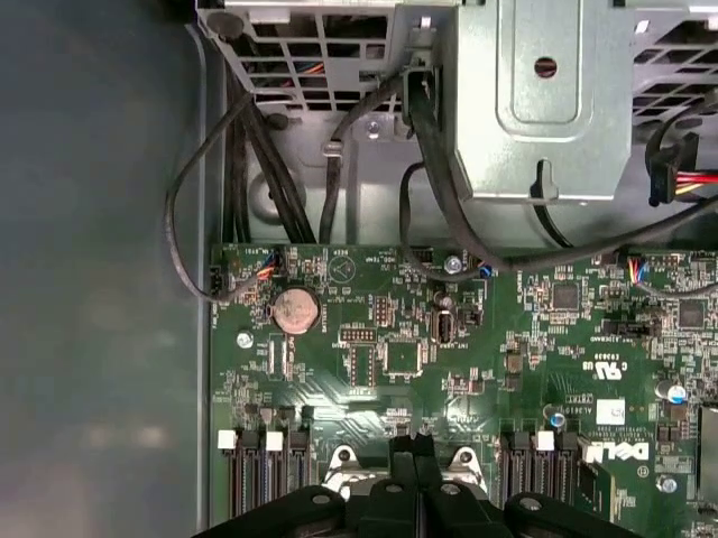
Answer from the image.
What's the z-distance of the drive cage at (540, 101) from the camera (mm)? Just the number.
120

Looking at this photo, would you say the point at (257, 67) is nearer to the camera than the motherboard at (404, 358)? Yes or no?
Yes

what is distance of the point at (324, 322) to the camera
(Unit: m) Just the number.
0.203

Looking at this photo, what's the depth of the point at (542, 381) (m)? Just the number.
0.202

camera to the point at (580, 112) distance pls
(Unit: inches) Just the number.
4.7

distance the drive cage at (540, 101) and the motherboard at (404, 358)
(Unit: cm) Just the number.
12.2

